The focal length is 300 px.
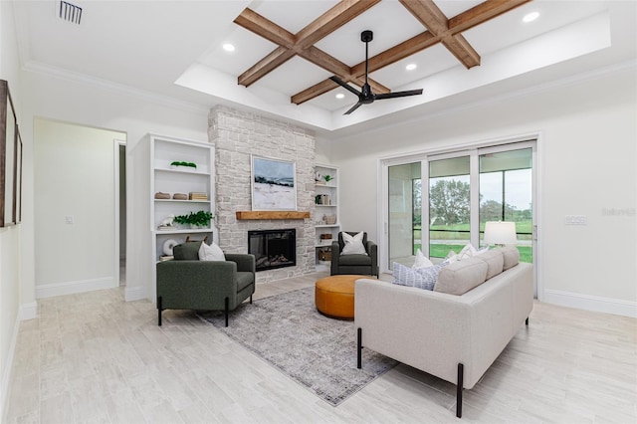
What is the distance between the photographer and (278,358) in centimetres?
249

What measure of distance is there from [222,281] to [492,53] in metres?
4.40

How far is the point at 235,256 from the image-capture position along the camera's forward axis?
3.98 metres

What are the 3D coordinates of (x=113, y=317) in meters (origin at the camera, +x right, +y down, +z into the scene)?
(-2.37, 1.22, 3.51)

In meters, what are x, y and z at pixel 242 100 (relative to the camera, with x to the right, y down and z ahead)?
(-1.20, -1.76, 4.77)

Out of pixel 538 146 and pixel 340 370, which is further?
pixel 538 146

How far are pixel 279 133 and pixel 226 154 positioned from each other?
1.17 meters

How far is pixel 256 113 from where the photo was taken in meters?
5.20

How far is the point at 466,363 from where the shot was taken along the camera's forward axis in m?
1.75

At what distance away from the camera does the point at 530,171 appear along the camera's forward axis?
4.31m

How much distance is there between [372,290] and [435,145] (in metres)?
3.78

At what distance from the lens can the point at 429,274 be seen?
7.07 ft

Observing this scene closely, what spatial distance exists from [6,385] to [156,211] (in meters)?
2.64

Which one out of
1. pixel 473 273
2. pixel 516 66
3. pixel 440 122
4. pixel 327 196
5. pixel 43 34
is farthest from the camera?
pixel 327 196

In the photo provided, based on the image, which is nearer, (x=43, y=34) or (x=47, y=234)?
(x=43, y=34)

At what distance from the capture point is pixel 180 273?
322cm

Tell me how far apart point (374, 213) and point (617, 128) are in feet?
12.0

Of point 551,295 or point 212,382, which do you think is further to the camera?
point 551,295

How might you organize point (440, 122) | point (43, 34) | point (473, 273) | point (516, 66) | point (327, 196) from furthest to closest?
point (327, 196), point (440, 122), point (516, 66), point (43, 34), point (473, 273)

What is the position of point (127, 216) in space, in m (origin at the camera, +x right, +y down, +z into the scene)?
(-2.68, 0.06, 4.26)

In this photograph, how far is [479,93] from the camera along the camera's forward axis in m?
4.33

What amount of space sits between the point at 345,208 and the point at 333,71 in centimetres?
318

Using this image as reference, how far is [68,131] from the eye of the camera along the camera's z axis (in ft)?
15.2
